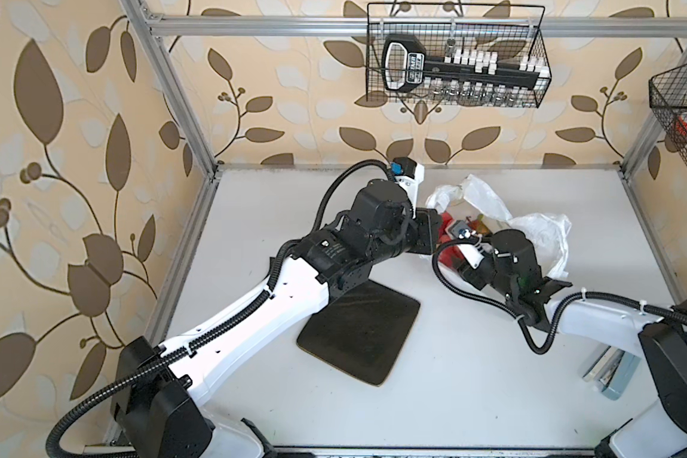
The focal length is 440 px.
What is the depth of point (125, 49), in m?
0.920
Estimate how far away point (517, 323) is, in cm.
68.0
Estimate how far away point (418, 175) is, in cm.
68.0
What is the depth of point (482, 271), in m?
0.806
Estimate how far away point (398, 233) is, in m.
0.583
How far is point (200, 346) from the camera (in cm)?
44.2
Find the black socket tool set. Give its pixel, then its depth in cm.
(407, 68), 86.3 cm
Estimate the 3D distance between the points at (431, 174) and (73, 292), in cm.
85.1
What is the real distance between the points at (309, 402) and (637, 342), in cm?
100.1
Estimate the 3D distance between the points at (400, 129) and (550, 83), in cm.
42.2
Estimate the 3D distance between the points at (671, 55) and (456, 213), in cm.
60.5
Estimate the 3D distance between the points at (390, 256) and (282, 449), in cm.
43.8
